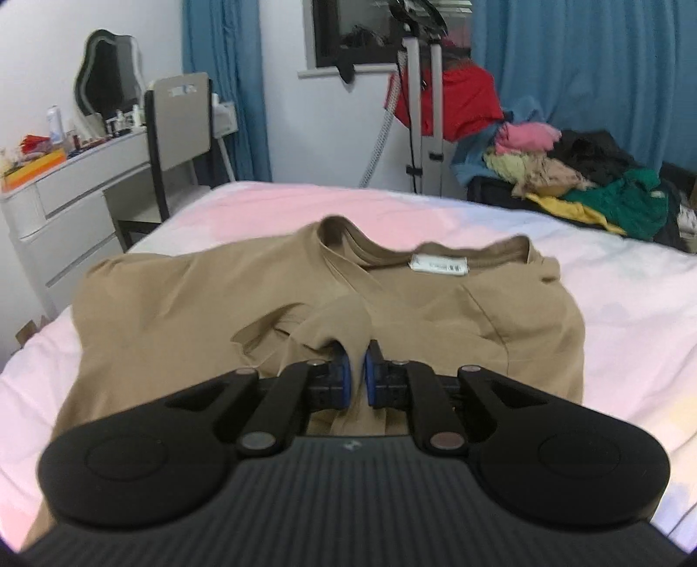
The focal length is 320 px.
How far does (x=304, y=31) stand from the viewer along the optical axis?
1.281 metres

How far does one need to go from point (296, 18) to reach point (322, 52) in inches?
9.29

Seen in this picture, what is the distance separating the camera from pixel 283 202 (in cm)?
44.1

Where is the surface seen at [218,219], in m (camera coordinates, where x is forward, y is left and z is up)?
(0.422, 0.189, 0.074)

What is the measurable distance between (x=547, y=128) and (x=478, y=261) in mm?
1089

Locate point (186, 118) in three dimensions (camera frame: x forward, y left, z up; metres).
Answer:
(1.038, 0.653, 0.595)

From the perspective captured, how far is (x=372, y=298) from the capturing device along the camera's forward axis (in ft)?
0.876

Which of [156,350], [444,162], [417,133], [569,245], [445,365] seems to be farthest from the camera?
[444,162]

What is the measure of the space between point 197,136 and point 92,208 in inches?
20.75

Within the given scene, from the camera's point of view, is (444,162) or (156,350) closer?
(156,350)

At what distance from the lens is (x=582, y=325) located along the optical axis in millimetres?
203

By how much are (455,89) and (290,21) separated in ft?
3.251

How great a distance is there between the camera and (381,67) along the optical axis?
4.197ft

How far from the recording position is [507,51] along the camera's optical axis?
0.957 m

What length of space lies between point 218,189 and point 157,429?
1.728 ft

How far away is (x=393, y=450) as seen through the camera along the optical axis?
54 mm

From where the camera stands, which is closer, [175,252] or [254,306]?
[254,306]

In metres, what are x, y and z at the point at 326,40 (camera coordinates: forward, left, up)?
(1.346, 0.139, 1.181)

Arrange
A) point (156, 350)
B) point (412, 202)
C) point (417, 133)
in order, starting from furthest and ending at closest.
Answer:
point (417, 133)
point (412, 202)
point (156, 350)

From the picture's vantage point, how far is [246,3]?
1.173 metres

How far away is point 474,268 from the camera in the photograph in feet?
0.995

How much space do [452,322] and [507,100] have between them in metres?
1.245
